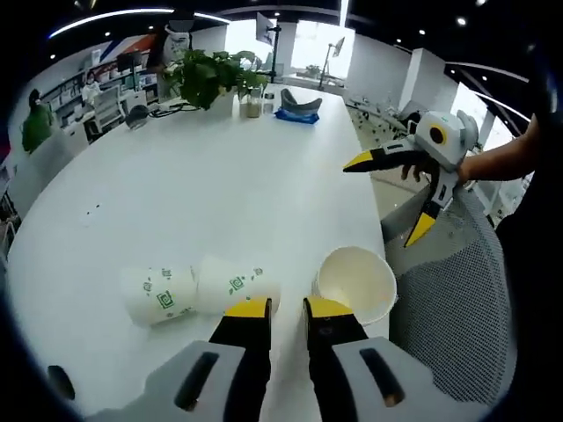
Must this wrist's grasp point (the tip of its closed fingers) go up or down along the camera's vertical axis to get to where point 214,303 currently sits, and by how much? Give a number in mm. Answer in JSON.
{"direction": "down", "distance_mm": 39}

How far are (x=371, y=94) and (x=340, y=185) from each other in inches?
191.14

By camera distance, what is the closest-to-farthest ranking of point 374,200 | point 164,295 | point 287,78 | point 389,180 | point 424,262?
point 164,295
point 424,262
point 374,200
point 389,180
point 287,78

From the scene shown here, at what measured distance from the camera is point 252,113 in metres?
0.66

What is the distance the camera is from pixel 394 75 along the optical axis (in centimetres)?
316.5

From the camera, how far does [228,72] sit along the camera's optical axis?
491mm

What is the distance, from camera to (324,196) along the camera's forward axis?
0.37m

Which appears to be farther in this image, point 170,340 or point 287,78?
point 287,78

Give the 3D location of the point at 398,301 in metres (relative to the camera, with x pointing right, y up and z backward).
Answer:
(0.185, -0.149, -0.236)

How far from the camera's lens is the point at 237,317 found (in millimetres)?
84

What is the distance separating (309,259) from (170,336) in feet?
0.72

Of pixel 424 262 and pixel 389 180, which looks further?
pixel 389 180

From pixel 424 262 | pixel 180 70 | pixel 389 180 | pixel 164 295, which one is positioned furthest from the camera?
pixel 389 180

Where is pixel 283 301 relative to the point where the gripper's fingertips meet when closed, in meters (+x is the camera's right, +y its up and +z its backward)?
(0.000, -0.063, -0.091)

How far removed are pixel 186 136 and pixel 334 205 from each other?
0.50m

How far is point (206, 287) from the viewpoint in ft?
0.50

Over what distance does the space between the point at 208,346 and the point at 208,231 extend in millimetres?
237

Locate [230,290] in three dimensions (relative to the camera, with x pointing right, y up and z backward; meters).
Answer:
(-0.053, -0.075, -0.159)

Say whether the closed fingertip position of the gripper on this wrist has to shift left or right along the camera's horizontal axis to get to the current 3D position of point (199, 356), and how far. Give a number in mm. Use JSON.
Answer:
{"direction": "left", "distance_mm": 30}

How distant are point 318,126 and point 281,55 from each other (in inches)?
182.43

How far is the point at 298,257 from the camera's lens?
266mm

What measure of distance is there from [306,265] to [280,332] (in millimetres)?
104

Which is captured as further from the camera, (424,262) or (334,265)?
(424,262)

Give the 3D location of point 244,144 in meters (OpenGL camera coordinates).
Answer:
(-0.117, 0.185, -0.491)

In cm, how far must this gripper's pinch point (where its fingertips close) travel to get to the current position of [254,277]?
6.1

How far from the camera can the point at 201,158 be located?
41.9 centimetres

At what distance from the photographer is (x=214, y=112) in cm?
63.0
